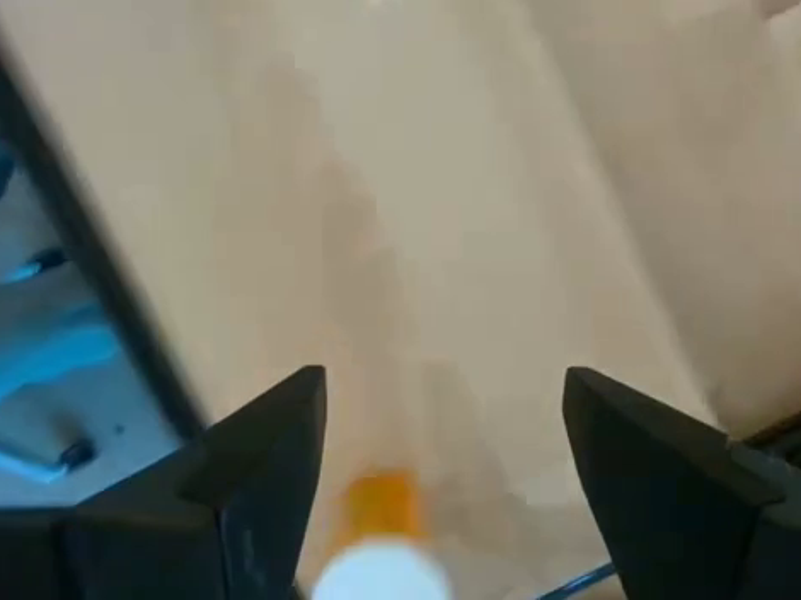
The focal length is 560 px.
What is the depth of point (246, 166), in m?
0.23
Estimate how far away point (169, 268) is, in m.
0.23
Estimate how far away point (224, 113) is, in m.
0.22
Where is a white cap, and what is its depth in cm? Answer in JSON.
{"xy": [382, 571], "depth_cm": 17.6}
